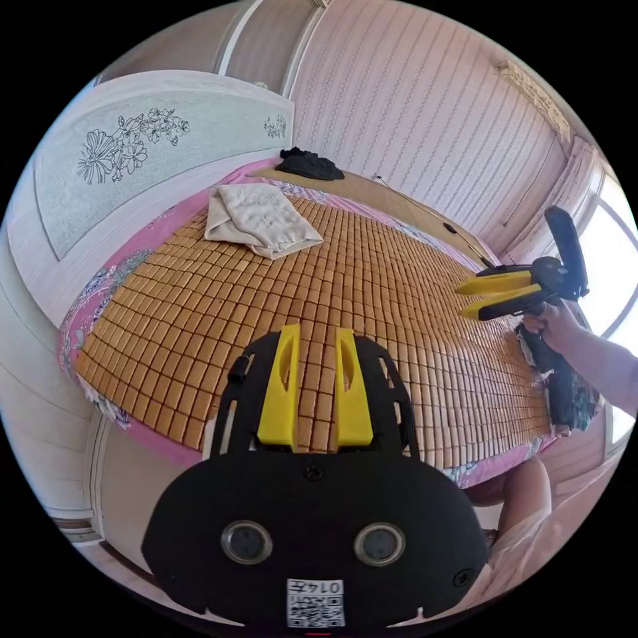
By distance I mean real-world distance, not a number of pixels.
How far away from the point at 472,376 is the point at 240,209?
2.954 ft

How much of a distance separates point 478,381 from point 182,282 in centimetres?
87.6

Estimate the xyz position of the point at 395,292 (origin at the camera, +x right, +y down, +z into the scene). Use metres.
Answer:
(0.238, -0.108, 0.563)

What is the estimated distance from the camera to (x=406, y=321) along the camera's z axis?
495 millimetres

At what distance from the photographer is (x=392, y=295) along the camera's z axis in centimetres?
55.0

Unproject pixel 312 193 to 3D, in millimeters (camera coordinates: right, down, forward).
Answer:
(-48, -783, 945)

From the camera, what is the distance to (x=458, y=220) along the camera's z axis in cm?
183.8

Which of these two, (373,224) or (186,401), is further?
(373,224)

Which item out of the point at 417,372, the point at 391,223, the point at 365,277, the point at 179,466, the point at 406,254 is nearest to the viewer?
the point at 179,466

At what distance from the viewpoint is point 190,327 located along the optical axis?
13.30 inches

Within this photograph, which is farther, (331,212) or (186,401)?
(331,212)

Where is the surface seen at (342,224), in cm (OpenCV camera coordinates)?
(9.7, -45.0, 75.8)

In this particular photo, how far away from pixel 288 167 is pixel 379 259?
3.841 feet

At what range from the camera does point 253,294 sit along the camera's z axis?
424 mm

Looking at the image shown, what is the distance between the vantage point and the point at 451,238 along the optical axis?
1275mm

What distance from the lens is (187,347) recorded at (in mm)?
313

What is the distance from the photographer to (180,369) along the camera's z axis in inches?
11.33

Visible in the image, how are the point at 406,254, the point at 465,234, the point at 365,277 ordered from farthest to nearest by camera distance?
1. the point at 465,234
2. the point at 406,254
3. the point at 365,277

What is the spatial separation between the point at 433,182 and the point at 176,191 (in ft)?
8.041

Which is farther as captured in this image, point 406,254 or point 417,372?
point 406,254

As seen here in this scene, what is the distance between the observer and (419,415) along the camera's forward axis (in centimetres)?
34.0

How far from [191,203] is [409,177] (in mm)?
2196

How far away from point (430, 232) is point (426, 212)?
0.685 m
